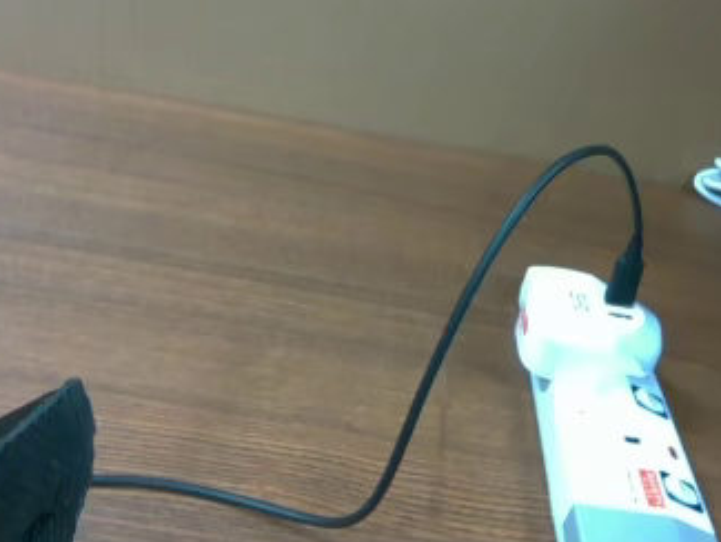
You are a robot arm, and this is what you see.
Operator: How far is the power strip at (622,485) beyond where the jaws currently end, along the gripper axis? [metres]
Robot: Close to 0.144 metres.
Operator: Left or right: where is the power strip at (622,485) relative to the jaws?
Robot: Hmm, right.
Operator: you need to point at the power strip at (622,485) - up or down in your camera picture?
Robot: Down.
